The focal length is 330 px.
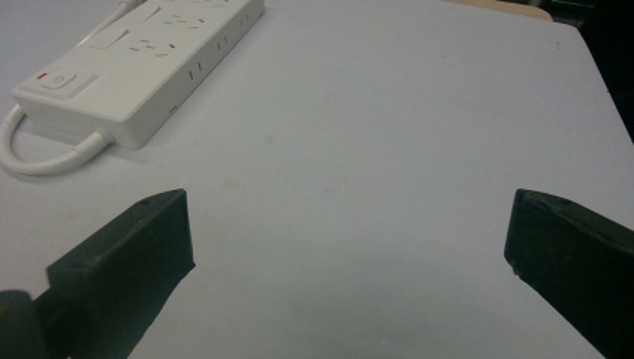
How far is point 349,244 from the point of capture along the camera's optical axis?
0.169 meters

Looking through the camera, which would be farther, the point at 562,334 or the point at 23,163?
the point at 23,163

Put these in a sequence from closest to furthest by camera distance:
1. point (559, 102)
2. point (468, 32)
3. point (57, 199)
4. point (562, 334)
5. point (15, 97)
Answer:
1. point (562, 334)
2. point (57, 199)
3. point (15, 97)
4. point (559, 102)
5. point (468, 32)

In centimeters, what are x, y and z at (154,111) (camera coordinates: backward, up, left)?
(-21.2, 4.4, 10.6)

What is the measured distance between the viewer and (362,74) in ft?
0.886

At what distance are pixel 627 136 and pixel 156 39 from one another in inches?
13.90

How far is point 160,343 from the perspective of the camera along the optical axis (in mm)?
136

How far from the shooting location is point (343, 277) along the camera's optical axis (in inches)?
6.19

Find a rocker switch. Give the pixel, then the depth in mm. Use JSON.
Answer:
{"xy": [59, 80], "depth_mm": 209}

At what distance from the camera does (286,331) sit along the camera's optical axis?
0.141m

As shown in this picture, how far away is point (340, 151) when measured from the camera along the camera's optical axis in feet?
0.694

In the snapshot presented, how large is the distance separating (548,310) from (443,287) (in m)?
0.048

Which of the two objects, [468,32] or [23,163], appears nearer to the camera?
[23,163]

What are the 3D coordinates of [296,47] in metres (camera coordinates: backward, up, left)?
(-0.294, 0.120, 0.018)

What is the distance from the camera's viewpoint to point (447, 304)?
0.493ft

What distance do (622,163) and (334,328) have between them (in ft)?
0.719

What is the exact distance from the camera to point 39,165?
185 mm

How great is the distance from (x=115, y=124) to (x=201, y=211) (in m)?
0.077
